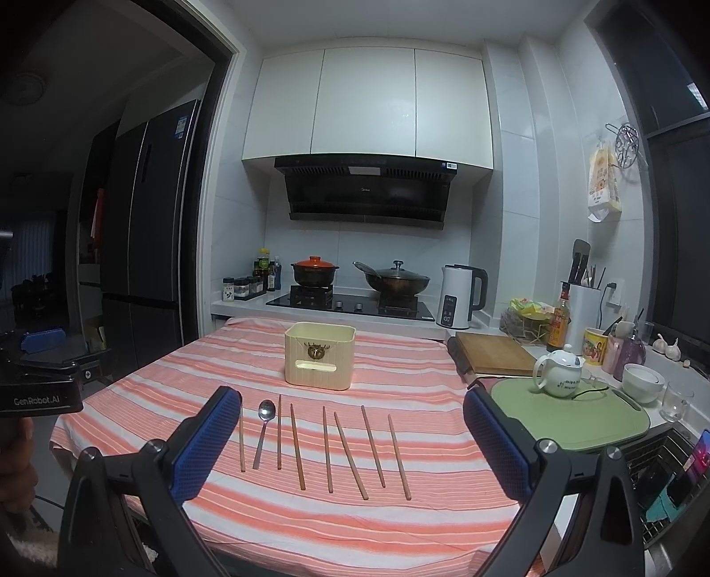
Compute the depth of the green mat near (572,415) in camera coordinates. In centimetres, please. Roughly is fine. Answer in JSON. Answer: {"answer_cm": 37}
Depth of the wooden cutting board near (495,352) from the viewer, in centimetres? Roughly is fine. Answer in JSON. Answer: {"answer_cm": 71}
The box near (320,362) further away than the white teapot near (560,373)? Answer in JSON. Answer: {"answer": true}
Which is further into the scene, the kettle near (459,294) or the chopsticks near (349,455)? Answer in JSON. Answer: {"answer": "kettle"}
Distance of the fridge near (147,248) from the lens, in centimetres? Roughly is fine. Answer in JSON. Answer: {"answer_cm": 112}
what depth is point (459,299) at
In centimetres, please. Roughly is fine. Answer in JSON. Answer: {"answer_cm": 100}
